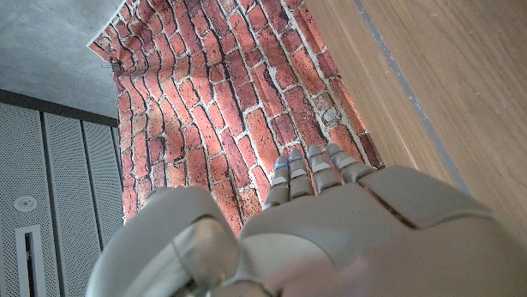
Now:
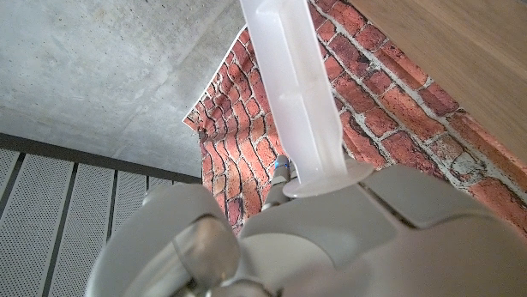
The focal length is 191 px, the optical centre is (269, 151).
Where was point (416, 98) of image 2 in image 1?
[314, 61]
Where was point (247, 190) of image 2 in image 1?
[170, 130]
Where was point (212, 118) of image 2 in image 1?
[129, 48]
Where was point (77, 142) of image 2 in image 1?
out of view
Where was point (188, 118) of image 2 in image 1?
[95, 44]
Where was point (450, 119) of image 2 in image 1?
[331, 81]
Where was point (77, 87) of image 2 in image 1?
out of view
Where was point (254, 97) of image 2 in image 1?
[179, 33]
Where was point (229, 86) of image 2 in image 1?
[148, 12]
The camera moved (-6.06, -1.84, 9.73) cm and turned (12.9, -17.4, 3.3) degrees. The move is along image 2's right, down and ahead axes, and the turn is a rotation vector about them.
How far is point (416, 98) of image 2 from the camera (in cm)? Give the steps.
Same point in image 1: (314, 61)
Lens distortion: small, but non-square pixels can throw off triangulation
Depth by eye ~ 49.3 cm
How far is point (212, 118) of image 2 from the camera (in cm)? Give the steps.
Same point in image 1: (129, 48)
Lens distortion: small, but non-square pixels can throw off triangulation
Depth by eye ~ 104.2 cm
